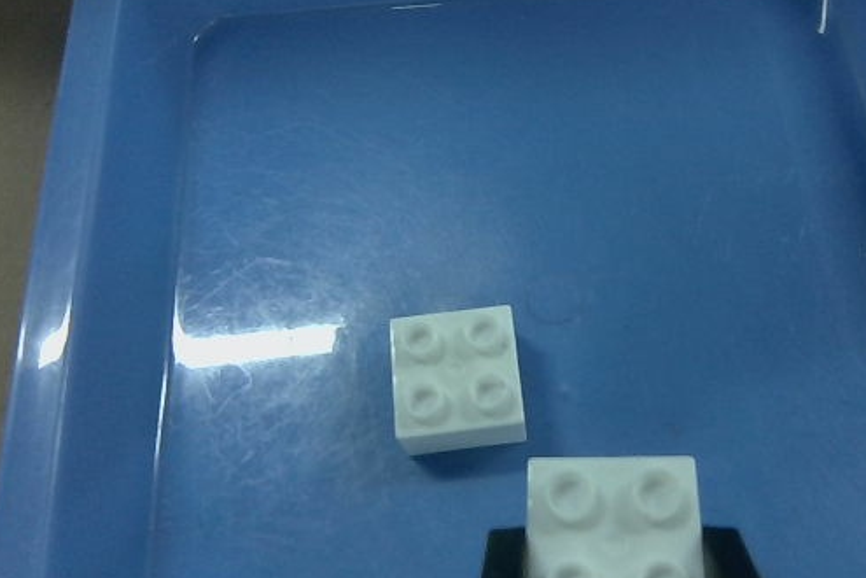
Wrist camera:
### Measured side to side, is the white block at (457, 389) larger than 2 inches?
no

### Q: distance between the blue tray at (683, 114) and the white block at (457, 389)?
4.8 inches

